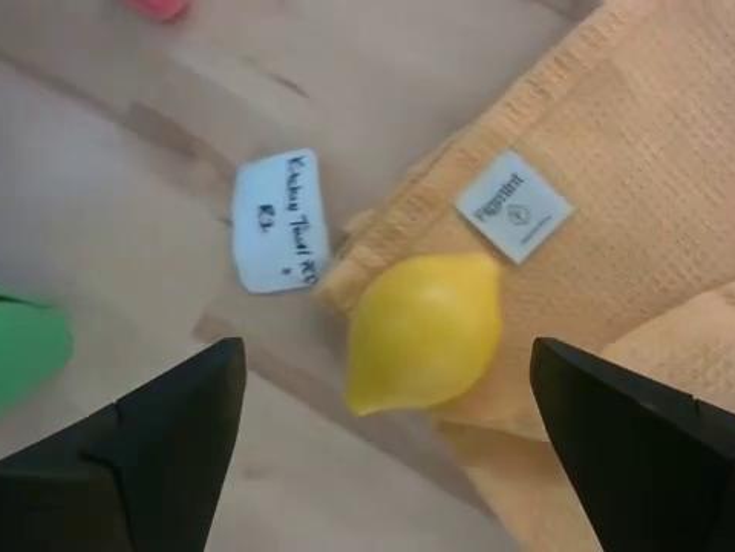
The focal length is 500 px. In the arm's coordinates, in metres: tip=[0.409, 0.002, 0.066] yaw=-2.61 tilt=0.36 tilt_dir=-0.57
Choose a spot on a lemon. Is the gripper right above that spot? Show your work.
Lemon: at (424, 331)
Where the gripper would land: (411, 332)
Gap right in the image: about 0.004 m
Gap up in the image: about 0.000 m
Image right, in the arm's axes = (cos(yaw), sin(yaw)) = (cos(-2.61), sin(-2.61)) = (-0.862, -0.507)
Image up, in the arm's axes = (-sin(yaw), cos(yaw)) = (0.507, -0.862)
Move = gap right * image right + gap up * image up = 0.004 * (-0.862, -0.507) + 0.000 * (0.507, -0.862) = (-0.003, -0.002) m
Target = tip + move = (0.409, 0.002) + (-0.003, -0.002) = (0.406, 0.000) m
Length of the move = sqrt((-0.003)^2 + (-0.002)^2) = 0.004 m
Lined up (within 0.02 m)? 0.004 < 0.02, so yes
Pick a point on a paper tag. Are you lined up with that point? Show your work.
Paper tag: at (509, 204)
Where the gripper would land: (411, 332)
Gap right in the image: about 0.030 m
Gap up in the image: about 0.039 m
Image right, in the arm's axes = (cos(yaw), sin(yaw)) = (cos(-2.61), sin(-2.61)) = (-0.862, -0.507)
Image up, in the arm's axes = (-sin(yaw), cos(yaw)) = (0.507, -0.862)
Move = gap right * image right + gap up * image up = 0.030 * (-0.862, -0.507) + 0.039 * (0.507, -0.862) = (-0.006, -0.049) m
Target = tip + move = (0.409, 0.002) + (-0.006, -0.049) = (0.403, -0.047) m
Length of the move = sqrt((-0.006)^2 + (-0.049)^2) = 0.049 m
Lined up (within 0.02 m)? 0.049 >= 0.02, so no
